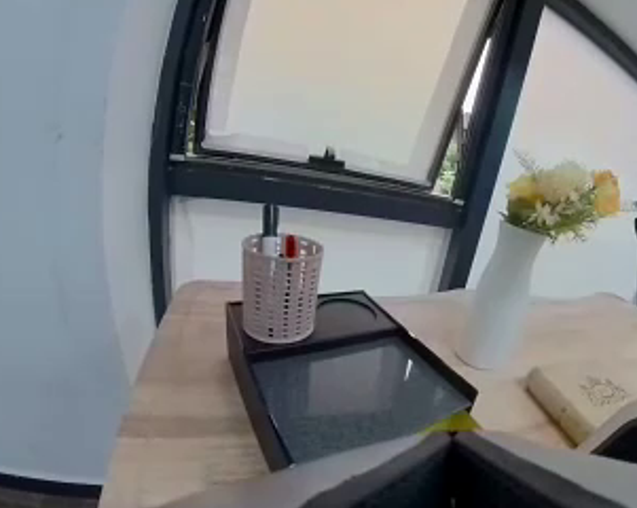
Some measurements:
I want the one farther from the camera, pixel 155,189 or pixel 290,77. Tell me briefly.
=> Probably pixel 290,77.
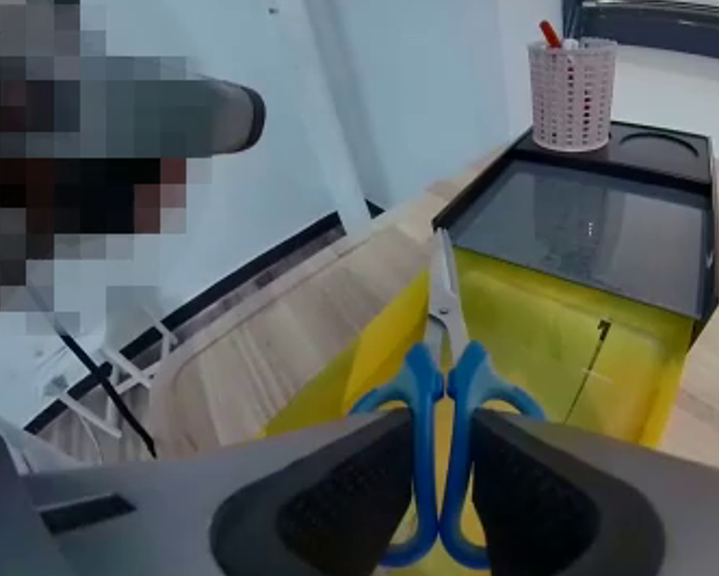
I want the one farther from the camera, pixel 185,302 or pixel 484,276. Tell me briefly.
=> Probably pixel 185,302.
